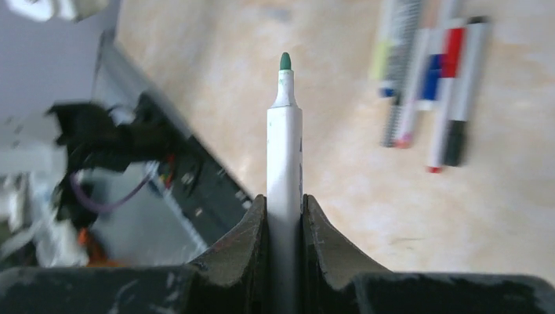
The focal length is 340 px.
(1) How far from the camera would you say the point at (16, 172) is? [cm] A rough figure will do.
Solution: ~38 cm.
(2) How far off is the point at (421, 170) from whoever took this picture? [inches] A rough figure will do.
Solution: ~10 in.
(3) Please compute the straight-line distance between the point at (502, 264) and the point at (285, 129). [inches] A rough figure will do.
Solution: ~8 in.
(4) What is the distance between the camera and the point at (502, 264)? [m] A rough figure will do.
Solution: ~0.23 m.
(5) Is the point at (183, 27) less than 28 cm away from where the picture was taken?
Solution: Nope.
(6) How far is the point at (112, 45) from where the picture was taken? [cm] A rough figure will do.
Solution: ~66 cm.
